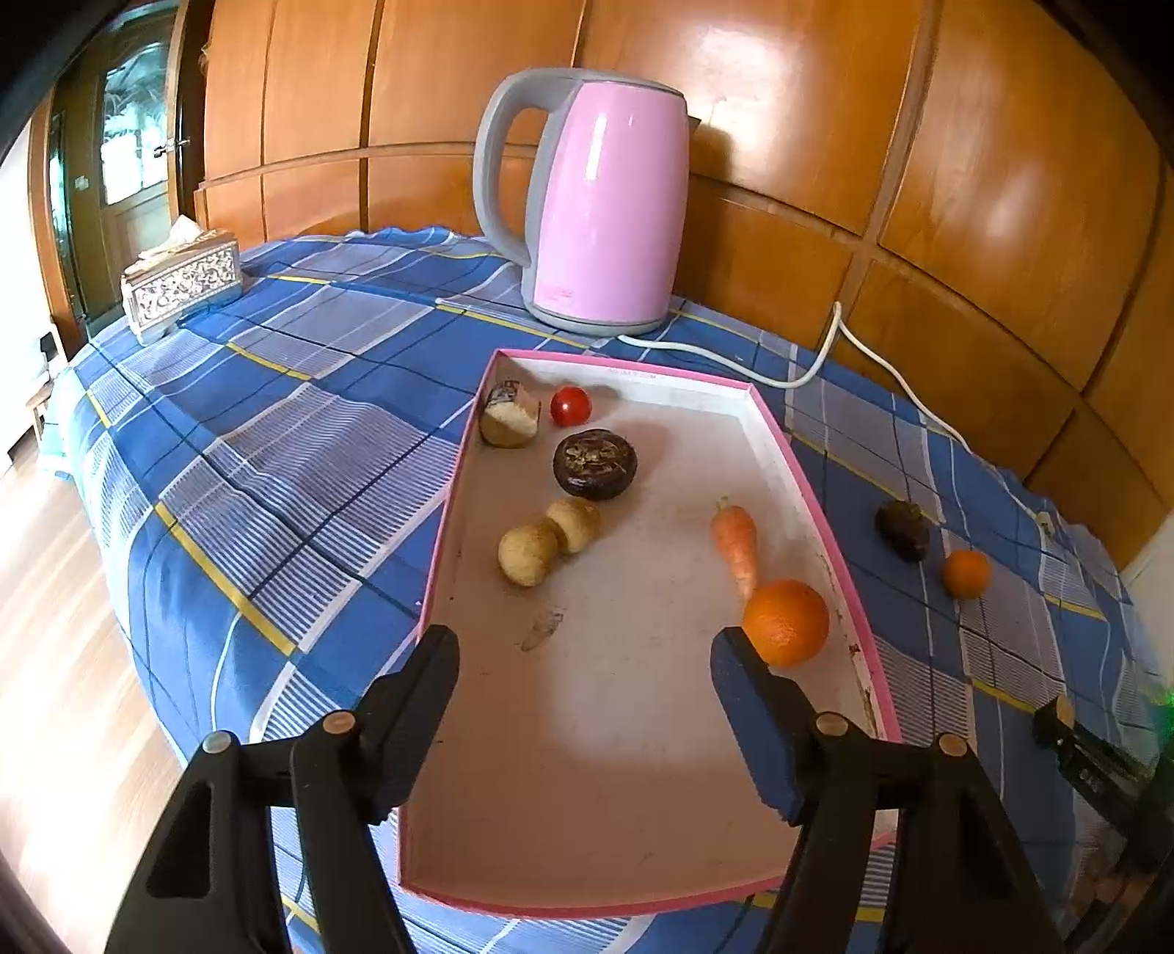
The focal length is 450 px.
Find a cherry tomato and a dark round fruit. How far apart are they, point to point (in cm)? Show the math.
Cherry tomato: pixel (569, 405), depth ≈ 26.5 cm
Dark round fruit: pixel (593, 461), depth ≈ 22.6 cm
Offset in the image plane ≈ 4.1 cm
Depth offset = 26.5 − 22.6 = 3.9 cm
Total distance = √(offset in the image plane² + depth offset²) = √(4.1² + 3.9²) = 5.7 cm
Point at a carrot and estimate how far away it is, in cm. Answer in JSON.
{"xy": [735, 534], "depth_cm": 21.3}
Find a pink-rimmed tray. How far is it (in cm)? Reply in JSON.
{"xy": [585, 780], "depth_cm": 14.1}
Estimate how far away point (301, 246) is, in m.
0.548
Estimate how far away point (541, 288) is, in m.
0.360
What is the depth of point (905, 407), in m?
0.402
